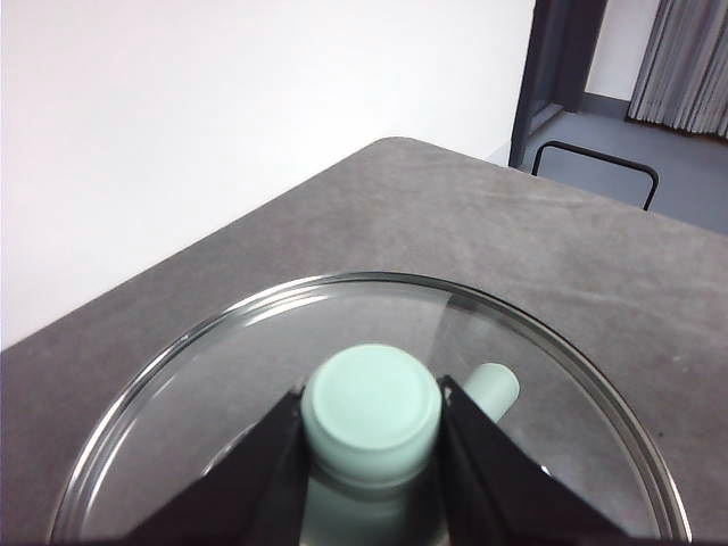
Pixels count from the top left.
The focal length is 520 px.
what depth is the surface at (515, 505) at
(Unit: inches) 2.9
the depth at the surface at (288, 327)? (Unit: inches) 7.3
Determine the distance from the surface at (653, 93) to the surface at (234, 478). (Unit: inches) 133.2
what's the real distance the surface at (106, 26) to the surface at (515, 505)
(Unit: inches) 20.5
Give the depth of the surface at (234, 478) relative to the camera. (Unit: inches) 3.2
